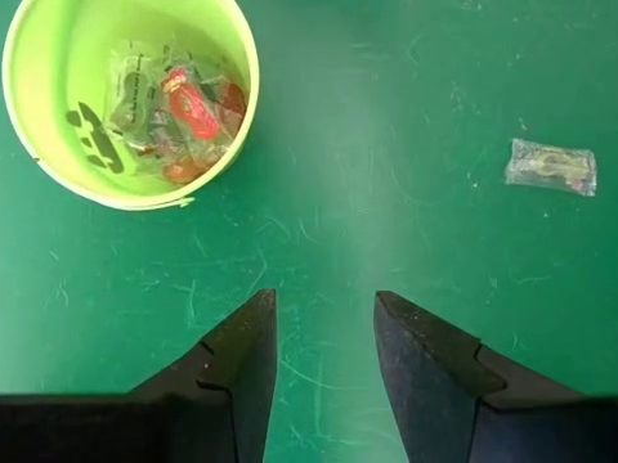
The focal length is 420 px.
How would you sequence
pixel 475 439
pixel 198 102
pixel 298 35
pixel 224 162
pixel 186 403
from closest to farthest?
pixel 186 403
pixel 475 439
pixel 224 162
pixel 198 102
pixel 298 35

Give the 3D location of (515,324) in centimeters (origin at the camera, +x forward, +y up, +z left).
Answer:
(36.8, -8.1, -17.8)

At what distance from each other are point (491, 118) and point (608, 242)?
0.147m

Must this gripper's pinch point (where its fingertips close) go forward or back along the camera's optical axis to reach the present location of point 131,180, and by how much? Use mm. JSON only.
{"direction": "forward", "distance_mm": 190}

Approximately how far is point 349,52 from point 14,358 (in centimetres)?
39.5

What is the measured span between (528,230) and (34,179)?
0.427m

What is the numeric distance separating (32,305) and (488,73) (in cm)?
43.9

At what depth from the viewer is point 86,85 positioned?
11.54 inches

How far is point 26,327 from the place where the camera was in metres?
0.352

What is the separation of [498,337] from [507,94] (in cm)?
20.8

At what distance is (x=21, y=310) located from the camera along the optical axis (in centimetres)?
35.1

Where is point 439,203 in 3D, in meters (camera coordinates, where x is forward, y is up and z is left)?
(0.360, 0.023, -0.110)

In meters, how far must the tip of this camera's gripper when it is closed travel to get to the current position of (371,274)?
0.256

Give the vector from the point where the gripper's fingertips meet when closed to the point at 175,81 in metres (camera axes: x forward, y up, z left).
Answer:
(0.179, 0.126, 0.099)

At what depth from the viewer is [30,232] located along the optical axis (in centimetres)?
34.8

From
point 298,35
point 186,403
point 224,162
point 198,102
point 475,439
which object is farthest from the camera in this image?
point 298,35

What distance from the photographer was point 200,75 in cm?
30.5

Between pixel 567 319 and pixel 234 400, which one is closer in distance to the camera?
pixel 234 400

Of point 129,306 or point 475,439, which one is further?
point 129,306

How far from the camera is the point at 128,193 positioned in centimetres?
26.4

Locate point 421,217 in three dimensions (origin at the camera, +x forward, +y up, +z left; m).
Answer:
(0.360, 0.011, -0.095)

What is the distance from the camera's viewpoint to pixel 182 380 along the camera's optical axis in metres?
0.061

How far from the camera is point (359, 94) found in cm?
35.3

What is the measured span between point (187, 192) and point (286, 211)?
0.421ft

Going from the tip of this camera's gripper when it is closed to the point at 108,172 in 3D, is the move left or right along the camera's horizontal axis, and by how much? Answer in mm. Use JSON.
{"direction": "left", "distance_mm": 147}

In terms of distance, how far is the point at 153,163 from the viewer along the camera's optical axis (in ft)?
1.058
